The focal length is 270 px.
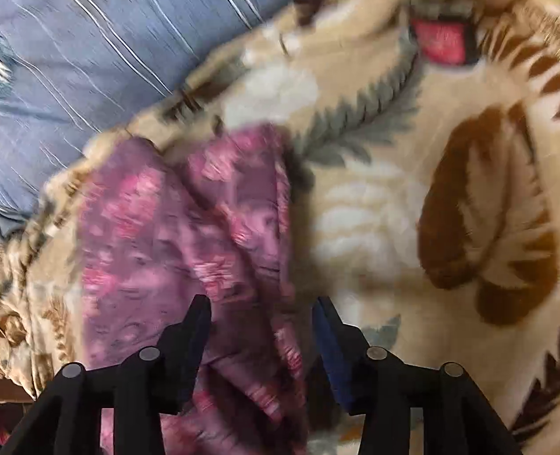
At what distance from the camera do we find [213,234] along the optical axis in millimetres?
165

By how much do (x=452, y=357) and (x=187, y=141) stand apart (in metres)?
0.296

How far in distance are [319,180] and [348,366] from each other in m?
0.130

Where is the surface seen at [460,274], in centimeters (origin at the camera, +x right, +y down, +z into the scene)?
(9.8, 2.5, 12.2)

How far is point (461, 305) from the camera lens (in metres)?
0.117

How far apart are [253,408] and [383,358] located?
0.281 feet

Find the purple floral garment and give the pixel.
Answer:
(182, 229)

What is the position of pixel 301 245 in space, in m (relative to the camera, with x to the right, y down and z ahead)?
(0.014, 0.011, 0.174)

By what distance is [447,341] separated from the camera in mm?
116

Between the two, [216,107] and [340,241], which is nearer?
[340,241]

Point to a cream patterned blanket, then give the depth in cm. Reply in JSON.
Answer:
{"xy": [408, 202], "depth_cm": 15.6}

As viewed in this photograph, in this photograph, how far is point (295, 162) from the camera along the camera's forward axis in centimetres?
19.6

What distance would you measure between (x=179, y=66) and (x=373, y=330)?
330 millimetres

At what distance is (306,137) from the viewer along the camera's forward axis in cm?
19.9

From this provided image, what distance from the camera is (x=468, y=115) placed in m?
0.142

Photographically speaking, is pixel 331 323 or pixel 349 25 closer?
pixel 331 323

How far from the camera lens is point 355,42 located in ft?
0.630

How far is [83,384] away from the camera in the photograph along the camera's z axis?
5.5 cm

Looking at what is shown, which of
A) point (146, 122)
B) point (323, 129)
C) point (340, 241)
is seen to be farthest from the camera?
point (146, 122)
